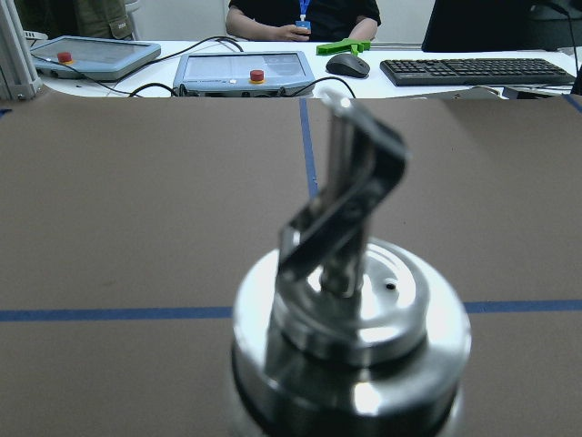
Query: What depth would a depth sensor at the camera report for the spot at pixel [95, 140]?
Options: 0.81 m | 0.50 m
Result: 0.50 m
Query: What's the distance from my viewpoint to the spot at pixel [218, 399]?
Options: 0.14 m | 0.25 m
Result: 0.25 m
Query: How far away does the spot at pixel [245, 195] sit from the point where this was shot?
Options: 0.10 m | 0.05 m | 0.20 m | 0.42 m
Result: 0.42 m
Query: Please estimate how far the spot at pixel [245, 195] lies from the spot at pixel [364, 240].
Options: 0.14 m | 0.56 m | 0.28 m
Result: 0.28 m
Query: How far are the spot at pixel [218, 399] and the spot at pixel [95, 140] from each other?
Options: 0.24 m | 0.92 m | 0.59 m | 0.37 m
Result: 0.37 m
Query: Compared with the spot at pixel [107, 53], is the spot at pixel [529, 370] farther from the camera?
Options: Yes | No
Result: No
